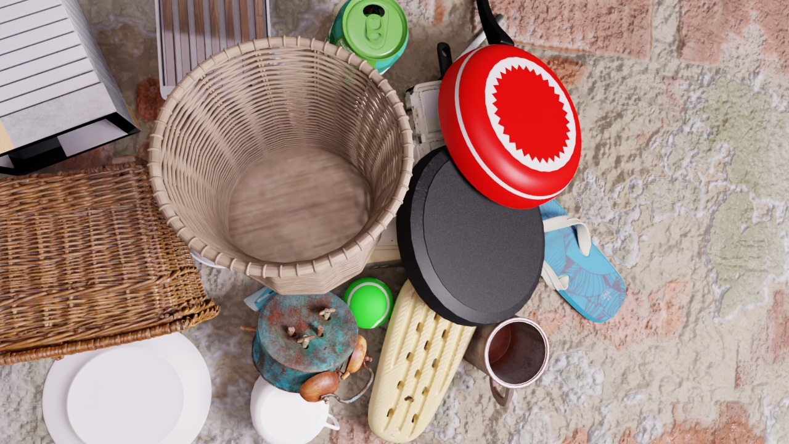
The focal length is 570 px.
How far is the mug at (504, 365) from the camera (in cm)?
75.3
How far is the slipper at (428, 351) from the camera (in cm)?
73.8
